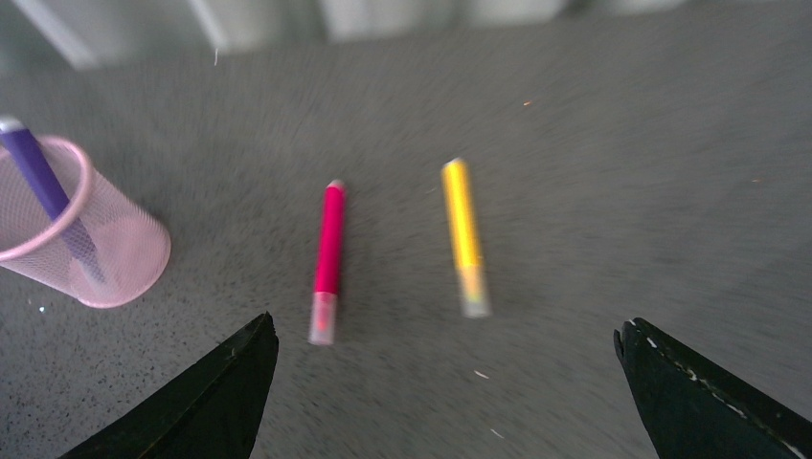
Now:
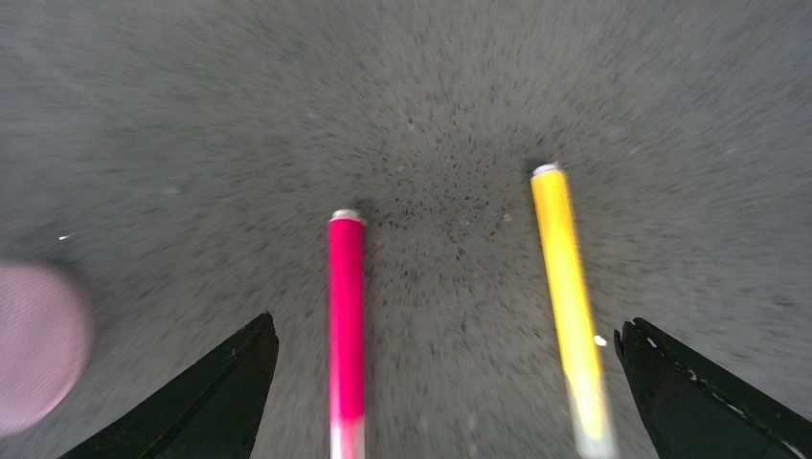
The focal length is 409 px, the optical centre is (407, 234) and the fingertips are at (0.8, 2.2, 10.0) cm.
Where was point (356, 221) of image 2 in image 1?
[341, 189]
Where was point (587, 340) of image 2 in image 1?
[472, 252]
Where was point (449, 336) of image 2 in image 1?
[391, 253]
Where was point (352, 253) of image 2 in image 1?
[337, 208]
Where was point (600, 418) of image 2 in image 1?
[478, 290]
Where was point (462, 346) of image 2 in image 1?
[398, 259]
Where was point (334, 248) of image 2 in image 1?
[326, 205]
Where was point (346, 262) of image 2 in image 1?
[333, 212]
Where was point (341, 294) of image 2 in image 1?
[328, 230]
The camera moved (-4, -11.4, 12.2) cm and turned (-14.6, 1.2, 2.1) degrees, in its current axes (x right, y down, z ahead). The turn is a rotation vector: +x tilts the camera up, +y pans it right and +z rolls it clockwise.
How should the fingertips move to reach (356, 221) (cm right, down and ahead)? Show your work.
In image 1: (341, 189)
Lens distortion: small
Corrected for the turn = (341, 189) rotated by (14.6, -1.2, -2.1) degrees = (324, 80)
Disparity in y = 80 - 221 = -141 px
Pixels from centre = 80 - 234 = -154 px
Depth = (focal length · move down - pixels from centre · move ahead) / disparity = (409 · (-11.4) - (-154) · 12.2) / (-141) = (-4662.6 - (-1878.8)) / (-141) = -2783.8 / (-141) = 19.7 cm
Right of the camera = (x - centre x) · depth / focal length = (356 - 407) · 19.7 / 409 = -2.5 cm
Down from the camera = (y - centre y) · depth / focal length = (221 - 234) · 19.7 / 409 = -0.6 cm
Offset = (right, down, depth) - fingertips = (-2.5, -0.6, 19.7) - (0.8, 2.2, 10.0) = (-3.3, -2.8, 9.7) cm
Between the fingers? no
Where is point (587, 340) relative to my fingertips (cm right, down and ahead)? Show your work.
In image 1: (472, 252)
Lens distortion: small
Corrected for the turn = (472, 252) rotated by (14.6, -1.2, -2.1) degrees = (463, 144)
Disparity in y = 144 - 340 = -196 px
Pixels from centre = 144 - 234 = -90 px
Depth = (focal length · move down - pixels from centre · move ahead) / disparity = (409 · (-11.4) - (-90) · 12.2) / (-196) = (-4662.6 - (-1098)) / (-196) = -3564.6 / (-196) = 18.2 cm
Right of the camera = (x - centre x) · depth / focal length = (587 - 407) · 18.2 / 409 = 8.0 cm
Down from the camera = (y - centre y) · depth / focal length = (340 - 234) · 18.2 / 409 = 4.7 cm
Offset = (right, down, depth) - fingertips = (8.0, 4.7, 18.2) - (0.8, 2.2, 10.0) = (7.2, 2.5, 8.2) cm
Between the fingers? no
